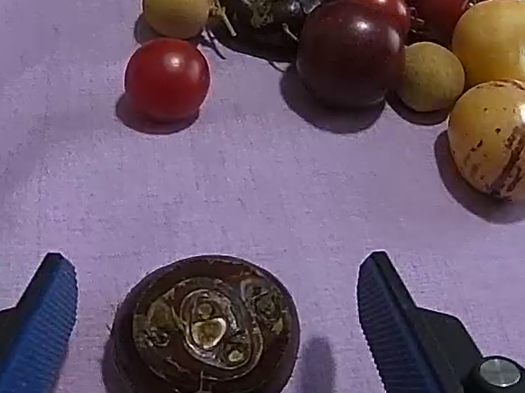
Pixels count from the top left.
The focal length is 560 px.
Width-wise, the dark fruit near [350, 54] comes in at 4 cm.
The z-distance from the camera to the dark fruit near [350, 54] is 18 cm.
